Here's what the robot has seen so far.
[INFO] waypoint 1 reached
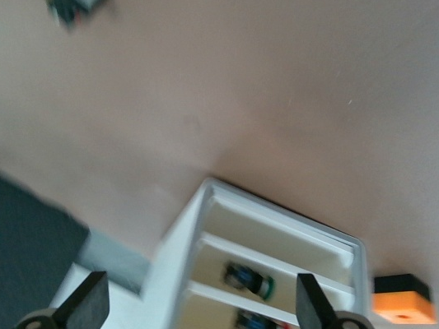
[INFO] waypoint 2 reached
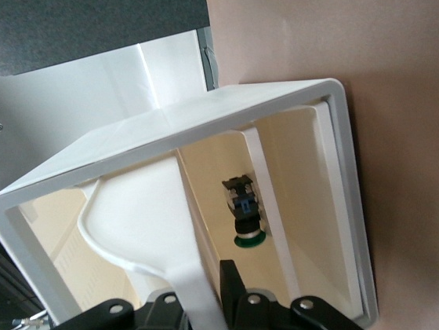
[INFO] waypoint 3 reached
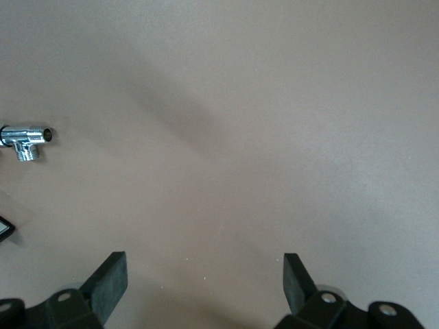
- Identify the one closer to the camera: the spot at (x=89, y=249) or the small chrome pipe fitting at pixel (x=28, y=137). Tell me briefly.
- The small chrome pipe fitting at pixel (x=28, y=137), it seems.
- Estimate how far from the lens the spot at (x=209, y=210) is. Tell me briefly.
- 31.3 cm from the camera.
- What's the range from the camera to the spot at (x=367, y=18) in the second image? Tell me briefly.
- It's about 21.6 cm away.
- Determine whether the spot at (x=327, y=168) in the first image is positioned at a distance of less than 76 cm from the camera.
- Yes.
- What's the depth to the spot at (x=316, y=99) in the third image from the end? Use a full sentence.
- The camera is 32.4 cm from the spot at (x=316, y=99) in the third image from the end.
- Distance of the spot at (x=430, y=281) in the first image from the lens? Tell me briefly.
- Somewhere near 56.7 cm.
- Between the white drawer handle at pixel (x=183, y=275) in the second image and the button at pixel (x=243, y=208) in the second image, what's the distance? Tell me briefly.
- About 22.6 cm.
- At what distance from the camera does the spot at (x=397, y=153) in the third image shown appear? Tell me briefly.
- It's about 28.0 cm away.
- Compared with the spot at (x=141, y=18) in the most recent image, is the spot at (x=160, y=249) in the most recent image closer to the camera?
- No.
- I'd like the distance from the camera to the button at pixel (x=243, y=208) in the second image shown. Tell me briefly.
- Maybe 33.4 cm.
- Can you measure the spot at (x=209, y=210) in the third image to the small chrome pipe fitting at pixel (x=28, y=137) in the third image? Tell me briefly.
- My estimate is 21.0 cm.
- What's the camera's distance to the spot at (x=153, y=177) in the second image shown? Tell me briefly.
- Its depth is about 21.6 cm.
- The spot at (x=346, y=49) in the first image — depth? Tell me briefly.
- Approximately 27.5 cm.
